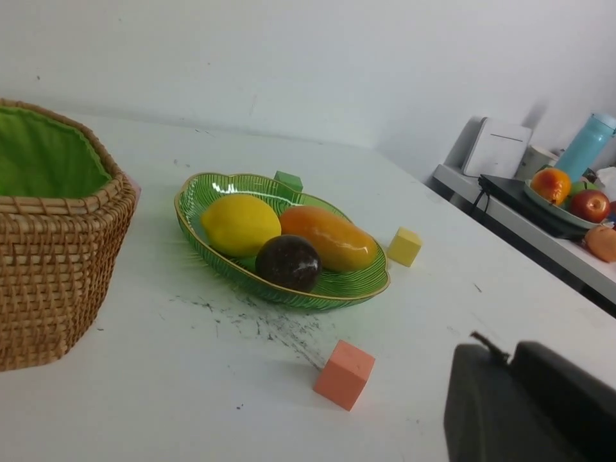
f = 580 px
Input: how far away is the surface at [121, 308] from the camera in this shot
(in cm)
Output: About 46.3 centimeters
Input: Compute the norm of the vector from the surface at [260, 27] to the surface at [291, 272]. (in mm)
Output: About 488 millimeters
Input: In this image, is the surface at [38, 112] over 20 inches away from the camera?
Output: No
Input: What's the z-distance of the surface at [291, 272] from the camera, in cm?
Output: About 52.7 centimeters
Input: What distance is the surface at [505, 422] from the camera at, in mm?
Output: About 89 millimeters
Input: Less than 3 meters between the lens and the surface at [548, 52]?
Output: Yes
